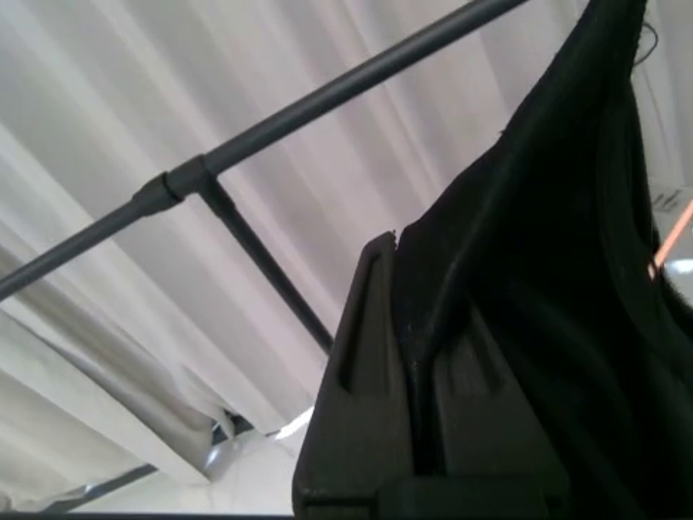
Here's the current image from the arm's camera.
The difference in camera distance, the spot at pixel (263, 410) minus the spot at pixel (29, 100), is fifty-nine centimetres.
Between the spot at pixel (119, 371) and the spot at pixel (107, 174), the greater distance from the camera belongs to the spot at pixel (119, 371).
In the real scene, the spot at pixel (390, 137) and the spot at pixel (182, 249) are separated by sixty-two centimetres, point to point.
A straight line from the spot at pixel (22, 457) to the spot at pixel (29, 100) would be one hundred thirty-three centimetres long.
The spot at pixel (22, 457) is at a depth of one hundred seventy-one centimetres.
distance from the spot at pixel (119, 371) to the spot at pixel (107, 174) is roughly sixty-five centimetres
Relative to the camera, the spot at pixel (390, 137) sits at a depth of one hundred seventeen centimetres.
